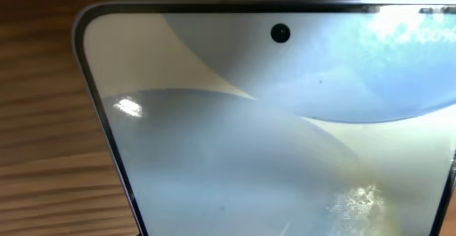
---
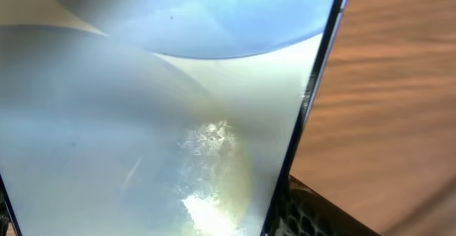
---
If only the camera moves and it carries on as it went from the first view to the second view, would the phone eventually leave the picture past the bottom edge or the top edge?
the top edge
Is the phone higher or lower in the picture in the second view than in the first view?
higher
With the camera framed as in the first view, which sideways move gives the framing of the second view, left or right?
right
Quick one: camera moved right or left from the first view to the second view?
right
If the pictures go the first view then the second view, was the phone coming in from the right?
yes
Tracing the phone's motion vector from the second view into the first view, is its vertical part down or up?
down
